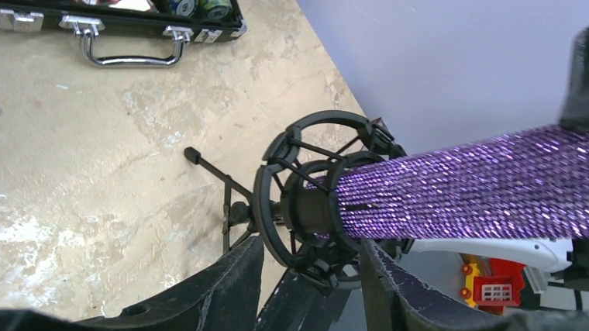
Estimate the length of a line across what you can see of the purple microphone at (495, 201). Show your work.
Physical size ≈ 3.7 cm
Edges: (494, 138), (497, 237)
Size in the image = sqrt((497 - 494)^2 + (237 - 138)^2) = 99 px
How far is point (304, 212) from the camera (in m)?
0.180
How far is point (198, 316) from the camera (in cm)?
7.0
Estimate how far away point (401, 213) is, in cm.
14.3
